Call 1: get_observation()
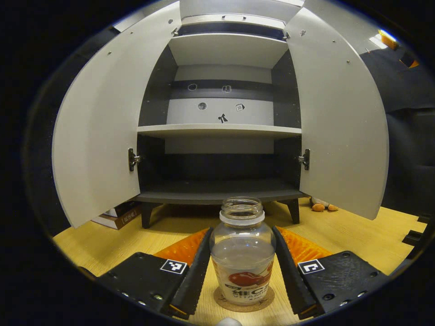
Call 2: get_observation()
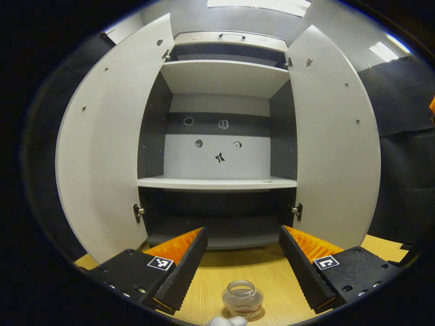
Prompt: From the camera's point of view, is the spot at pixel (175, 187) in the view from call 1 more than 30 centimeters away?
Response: Yes.

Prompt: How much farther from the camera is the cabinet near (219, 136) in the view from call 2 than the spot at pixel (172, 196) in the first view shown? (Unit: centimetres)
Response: 24.6 centimeters.

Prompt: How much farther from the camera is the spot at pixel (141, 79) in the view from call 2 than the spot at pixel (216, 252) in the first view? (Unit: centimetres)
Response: 17.3 centimeters.

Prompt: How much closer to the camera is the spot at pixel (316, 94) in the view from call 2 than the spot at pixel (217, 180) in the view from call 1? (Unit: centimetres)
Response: 30.4 centimeters.

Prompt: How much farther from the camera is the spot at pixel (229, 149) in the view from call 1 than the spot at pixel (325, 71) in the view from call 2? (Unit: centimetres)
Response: 39.7 centimeters.

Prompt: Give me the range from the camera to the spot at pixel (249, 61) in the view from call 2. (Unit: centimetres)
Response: 50.2 centimeters.

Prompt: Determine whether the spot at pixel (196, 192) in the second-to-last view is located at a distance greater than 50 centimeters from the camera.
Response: No.

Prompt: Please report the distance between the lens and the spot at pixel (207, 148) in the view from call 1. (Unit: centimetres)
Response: 60.3 centimeters.

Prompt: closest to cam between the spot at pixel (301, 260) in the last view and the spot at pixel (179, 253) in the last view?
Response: The spot at pixel (301, 260) in the last view.

